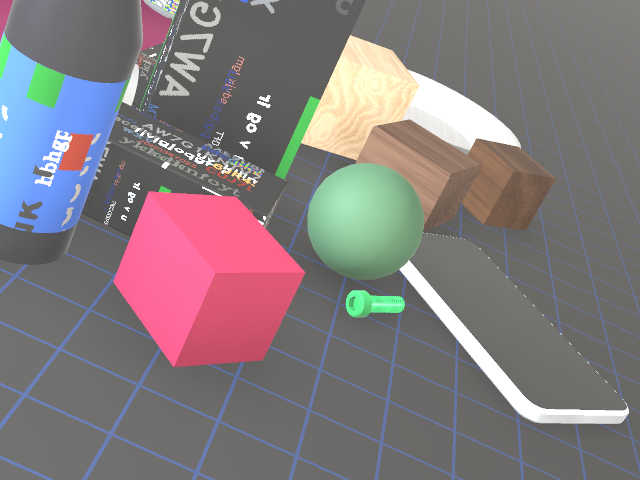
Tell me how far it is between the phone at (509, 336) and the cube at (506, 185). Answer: 15.8 centimetres
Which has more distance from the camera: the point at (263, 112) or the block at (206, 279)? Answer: the point at (263, 112)
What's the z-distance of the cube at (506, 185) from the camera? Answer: 63.2 centimetres
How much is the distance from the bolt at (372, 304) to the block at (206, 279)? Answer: 12.4 centimetres
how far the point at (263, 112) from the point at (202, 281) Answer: 13.6 centimetres
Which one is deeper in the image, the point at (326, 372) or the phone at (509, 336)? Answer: the phone at (509, 336)
